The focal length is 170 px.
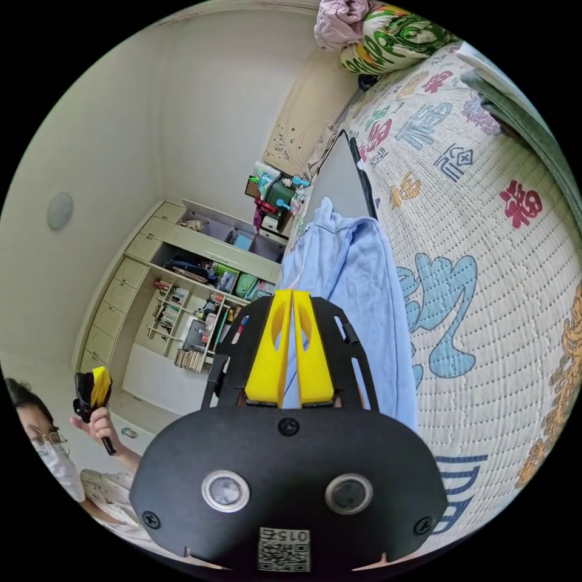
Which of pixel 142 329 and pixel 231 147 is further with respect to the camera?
pixel 142 329

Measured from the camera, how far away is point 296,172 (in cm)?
296.5

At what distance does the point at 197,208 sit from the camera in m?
4.305

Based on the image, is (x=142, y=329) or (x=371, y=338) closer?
(x=371, y=338)

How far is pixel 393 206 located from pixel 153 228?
18.595 ft

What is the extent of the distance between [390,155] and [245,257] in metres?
4.614

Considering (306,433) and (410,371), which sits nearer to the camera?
(306,433)

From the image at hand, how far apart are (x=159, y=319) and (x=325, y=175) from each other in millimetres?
5090

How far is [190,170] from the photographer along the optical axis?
3.165m

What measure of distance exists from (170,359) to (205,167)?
16.555 ft

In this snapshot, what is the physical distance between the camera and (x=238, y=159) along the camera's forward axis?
2.964 meters

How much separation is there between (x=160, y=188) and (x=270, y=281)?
4.479m

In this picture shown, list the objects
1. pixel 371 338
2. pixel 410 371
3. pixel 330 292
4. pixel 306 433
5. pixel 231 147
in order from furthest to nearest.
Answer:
pixel 231 147, pixel 330 292, pixel 371 338, pixel 410 371, pixel 306 433

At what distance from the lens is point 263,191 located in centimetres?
324.1

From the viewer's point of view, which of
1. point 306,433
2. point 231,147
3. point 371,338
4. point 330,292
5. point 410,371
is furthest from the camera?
point 231,147

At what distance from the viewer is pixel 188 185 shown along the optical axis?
3.580 m

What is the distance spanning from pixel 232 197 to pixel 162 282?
3.117 m

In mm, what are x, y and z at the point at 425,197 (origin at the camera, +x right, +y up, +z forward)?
(316, 232, 290)

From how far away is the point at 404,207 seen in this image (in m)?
0.355

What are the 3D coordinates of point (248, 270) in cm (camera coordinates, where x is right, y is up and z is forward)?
(-117.9, 71.7, 461.4)

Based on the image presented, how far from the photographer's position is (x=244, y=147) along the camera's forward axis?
270.8cm

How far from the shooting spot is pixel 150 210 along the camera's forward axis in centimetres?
373.6

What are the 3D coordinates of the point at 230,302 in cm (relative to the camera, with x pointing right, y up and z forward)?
(-163.2, -16.2, 442.5)
